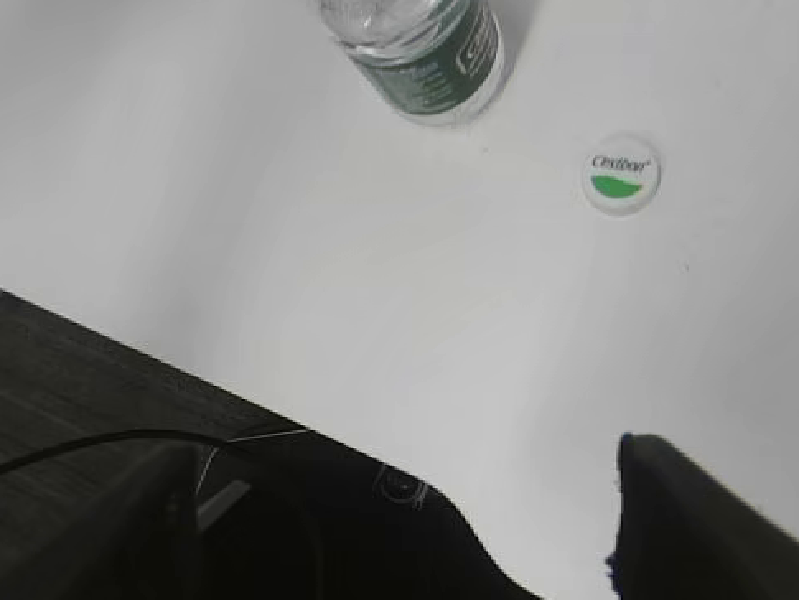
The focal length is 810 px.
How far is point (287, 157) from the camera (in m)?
0.396
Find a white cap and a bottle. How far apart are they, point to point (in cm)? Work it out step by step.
White cap: pixel (621, 168), depth ≈ 34.2 cm
Bottle: pixel (417, 28), depth ≈ 28.4 cm
Difference in the image plane ≈ 9.4 cm
Depth difference = 34.2 − 28.4 = 5.8 cm
Total distance = √(difference in the image plane² + depth difference²) = √(9.4² + 5.8²) = 11.0 cm
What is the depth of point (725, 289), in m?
0.335
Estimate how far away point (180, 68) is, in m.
0.416
